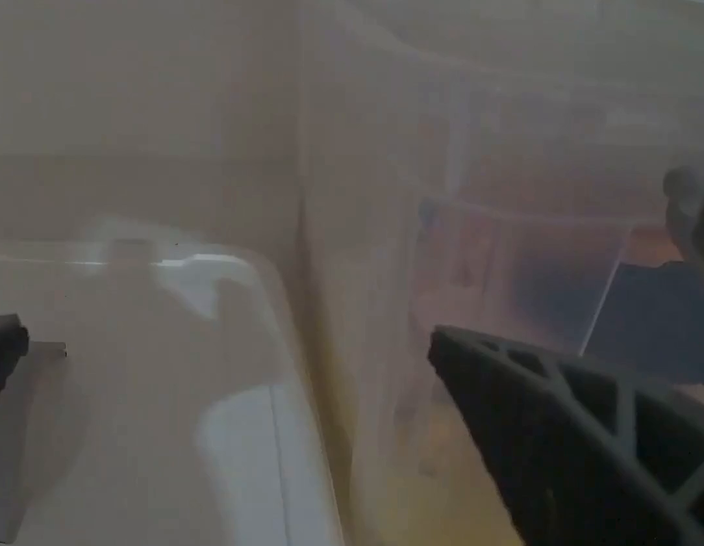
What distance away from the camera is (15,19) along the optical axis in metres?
0.555

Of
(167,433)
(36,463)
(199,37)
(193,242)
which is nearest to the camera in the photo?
(36,463)

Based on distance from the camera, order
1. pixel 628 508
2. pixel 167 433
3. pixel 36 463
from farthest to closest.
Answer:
pixel 167 433 > pixel 36 463 > pixel 628 508

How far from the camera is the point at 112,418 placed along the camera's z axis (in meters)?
0.324

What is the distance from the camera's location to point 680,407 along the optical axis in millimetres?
83

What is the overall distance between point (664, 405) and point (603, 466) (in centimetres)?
1.2

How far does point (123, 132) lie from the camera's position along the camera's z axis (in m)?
0.643

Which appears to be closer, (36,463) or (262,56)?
(36,463)

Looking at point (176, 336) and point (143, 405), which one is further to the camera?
point (176, 336)

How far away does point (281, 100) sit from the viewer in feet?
2.175

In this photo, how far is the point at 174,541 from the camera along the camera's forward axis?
0.886ft

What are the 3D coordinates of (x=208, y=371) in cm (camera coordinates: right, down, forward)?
(-8.0, 5.9, 36.7)

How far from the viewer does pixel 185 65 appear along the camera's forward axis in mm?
621

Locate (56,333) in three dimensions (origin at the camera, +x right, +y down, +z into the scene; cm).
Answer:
(-17.8, 4.3, 37.4)

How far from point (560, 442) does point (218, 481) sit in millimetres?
244

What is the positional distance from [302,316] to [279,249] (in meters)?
0.089

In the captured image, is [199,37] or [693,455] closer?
[693,455]

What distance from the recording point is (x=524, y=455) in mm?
94

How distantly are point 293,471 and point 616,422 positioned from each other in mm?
249

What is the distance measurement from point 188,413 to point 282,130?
0.414 meters

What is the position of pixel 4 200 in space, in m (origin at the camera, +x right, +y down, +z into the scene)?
(-0.313, -0.058, 0.530)

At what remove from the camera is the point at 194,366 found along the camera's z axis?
0.367m

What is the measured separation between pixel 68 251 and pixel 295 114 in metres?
0.312
